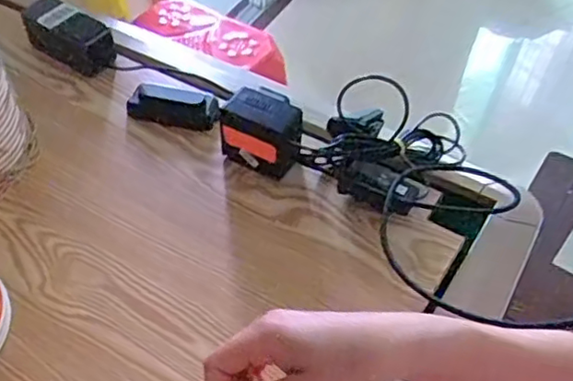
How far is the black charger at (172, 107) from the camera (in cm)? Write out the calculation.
Endpoints: (128, 100), (219, 114)
Actual size ~ 11.0 cm
Size in pixels = sqrt((219 - 128)**2 + (114 - 100)**2) = 92 px
Focal length ~ 610 px
Distance = focal length * actual size / size in pixels = 610 * 11.0 / 92 = 72.9 cm
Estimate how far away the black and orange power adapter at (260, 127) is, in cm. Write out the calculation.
Endpoints: (262, 88), (263, 175)
Actual size ~ 9.3 cm
Size in pixels = sqrt((263 - 262)**2 + (175 - 88)**2) = 87 px
Distance = focal length * actual size / size in pixels = 610 * 9.3 / 87 = 65.2 cm
